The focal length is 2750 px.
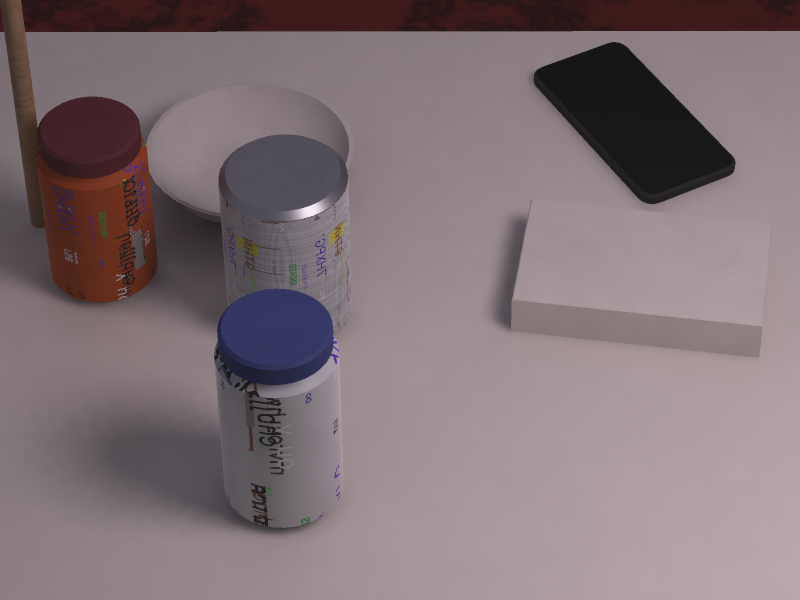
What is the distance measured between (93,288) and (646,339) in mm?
328

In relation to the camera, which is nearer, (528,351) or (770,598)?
(770,598)

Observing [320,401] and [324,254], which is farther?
[324,254]

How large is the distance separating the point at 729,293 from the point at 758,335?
3.2 cm

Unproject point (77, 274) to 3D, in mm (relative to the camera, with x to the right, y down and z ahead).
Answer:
(-191, -15, 1625)

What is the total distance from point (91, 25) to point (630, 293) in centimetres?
145.5

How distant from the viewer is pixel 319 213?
5.069ft

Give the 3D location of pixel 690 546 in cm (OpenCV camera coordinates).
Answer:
(15.9, 13.5, 150.5)

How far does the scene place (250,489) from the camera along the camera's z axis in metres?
1.494

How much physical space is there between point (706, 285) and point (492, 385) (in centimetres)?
14.0

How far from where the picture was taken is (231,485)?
59.33 inches

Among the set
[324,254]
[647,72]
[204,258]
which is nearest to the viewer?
[324,254]

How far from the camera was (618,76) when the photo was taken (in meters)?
1.781

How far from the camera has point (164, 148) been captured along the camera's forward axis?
1.717 metres

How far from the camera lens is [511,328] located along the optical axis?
5.326 ft

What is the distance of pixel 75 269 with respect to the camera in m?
1.623

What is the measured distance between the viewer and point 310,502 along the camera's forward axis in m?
1.501
